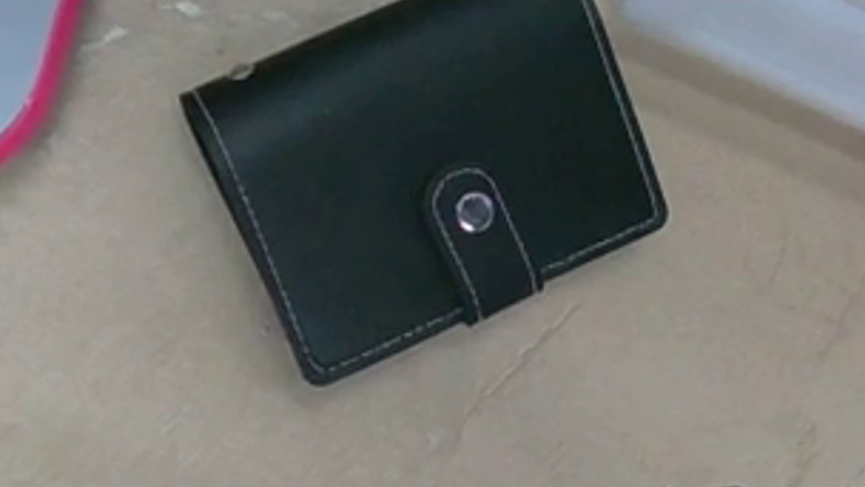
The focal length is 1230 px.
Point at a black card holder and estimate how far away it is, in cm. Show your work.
Location: (422, 149)
Edge pixels: (247, 244), (621, 82)
Size in the image = √((621 - 247)² + (244 - 82)²) = 408 px
True size ≈ 10.3 cm
Depth = focal length · true size / size in the image = 1230 · 10.3 / 408 = 31.1 cm
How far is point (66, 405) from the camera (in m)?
0.300
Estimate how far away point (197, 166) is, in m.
0.305
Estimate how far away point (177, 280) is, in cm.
30.5
